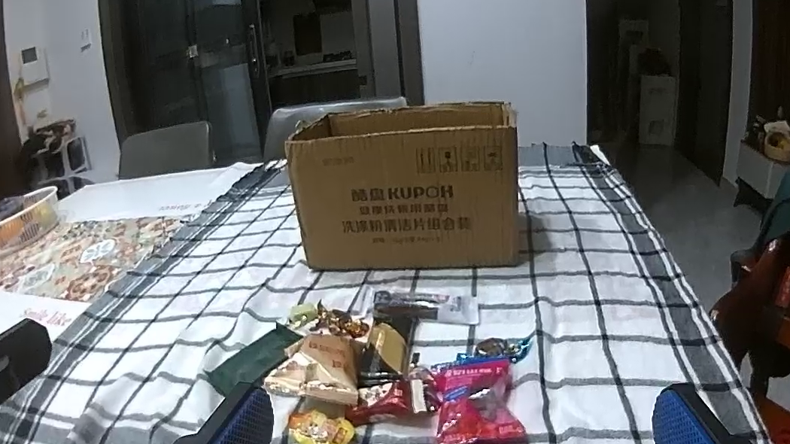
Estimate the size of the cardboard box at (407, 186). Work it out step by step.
Real span ≈ 22.8 cm
Edges: (293, 191), (517, 183)
Span in the image = √((517 - 293)² + (191 - 183)²) = 224 px
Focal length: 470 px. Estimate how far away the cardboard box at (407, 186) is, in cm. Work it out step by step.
Depth = focal length · real span / span in the image = 470 · 22.8 / 224 = 47.8 cm
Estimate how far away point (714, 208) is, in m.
2.376
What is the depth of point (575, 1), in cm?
142.5
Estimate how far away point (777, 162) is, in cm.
192.5
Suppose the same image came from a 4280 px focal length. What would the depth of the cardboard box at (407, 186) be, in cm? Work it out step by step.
Depth = focal length · real span / span in the image = 4280 · 22.8 / 224 = 435.6 cm
